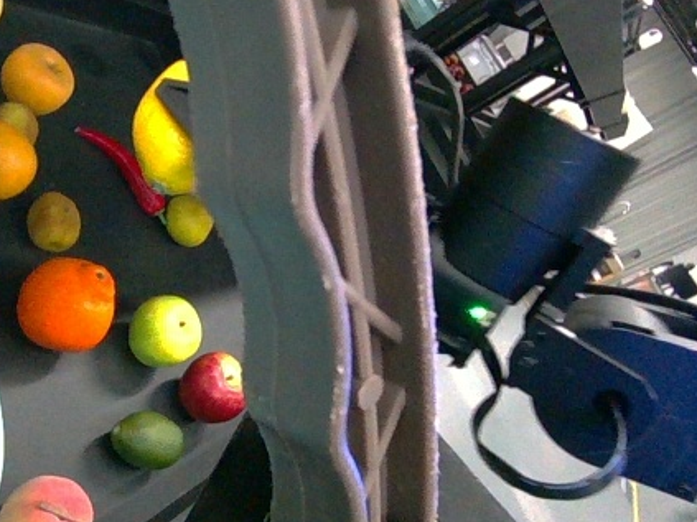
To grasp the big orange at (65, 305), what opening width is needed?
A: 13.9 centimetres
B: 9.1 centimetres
B: 9.1 centimetres
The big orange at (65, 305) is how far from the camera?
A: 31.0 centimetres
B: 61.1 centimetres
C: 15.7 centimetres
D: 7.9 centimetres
B: 61.1 centimetres
